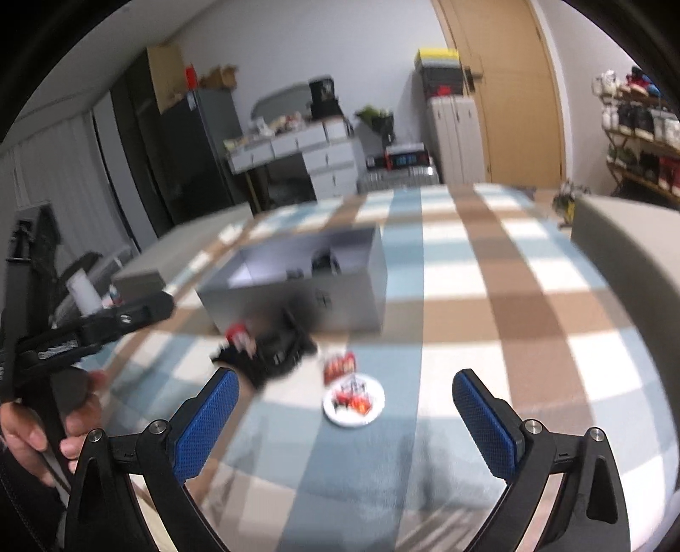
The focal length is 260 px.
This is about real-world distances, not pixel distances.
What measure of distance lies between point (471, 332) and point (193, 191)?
2.385 metres

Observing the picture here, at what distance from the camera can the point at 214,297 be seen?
0.780ft

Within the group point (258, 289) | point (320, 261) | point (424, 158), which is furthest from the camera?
point (424, 158)

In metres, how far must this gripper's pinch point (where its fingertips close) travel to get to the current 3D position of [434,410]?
0.071

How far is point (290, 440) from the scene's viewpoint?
0.512ft

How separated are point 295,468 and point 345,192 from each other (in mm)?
1741

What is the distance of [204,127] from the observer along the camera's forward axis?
1474 millimetres

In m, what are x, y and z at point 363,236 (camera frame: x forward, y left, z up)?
(0.271, -0.017, 0.061)

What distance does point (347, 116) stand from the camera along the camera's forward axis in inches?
67.12

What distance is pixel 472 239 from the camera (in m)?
0.321

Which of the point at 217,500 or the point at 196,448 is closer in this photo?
the point at 196,448

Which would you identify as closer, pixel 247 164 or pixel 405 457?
pixel 405 457

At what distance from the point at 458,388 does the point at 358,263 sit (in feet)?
0.681

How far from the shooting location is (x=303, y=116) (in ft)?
5.496

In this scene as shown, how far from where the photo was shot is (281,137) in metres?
1.486

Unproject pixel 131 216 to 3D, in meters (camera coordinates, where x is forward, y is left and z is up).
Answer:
(2.179, 2.521, 0.920)

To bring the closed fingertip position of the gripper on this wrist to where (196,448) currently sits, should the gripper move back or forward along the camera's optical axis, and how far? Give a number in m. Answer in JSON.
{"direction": "back", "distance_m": 0.064}

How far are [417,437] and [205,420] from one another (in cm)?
12.1

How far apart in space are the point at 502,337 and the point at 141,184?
10.255 feet

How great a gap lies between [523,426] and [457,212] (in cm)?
41.6

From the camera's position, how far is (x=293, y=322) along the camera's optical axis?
7.97 inches

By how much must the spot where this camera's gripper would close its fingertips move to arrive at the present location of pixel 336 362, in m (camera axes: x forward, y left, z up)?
(0.057, 0.009, -0.013)

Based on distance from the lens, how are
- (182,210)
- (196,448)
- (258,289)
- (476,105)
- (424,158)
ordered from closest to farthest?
(196,448) < (258,289) < (424,158) < (476,105) < (182,210)

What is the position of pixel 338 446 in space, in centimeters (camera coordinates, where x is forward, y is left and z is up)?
(14.6, 0.5, -9.6)

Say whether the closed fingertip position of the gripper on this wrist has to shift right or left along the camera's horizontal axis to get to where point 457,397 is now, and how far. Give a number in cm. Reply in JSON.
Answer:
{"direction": "right", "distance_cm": 4.6}

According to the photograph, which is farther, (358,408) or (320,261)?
(320,261)

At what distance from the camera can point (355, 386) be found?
6.97 inches
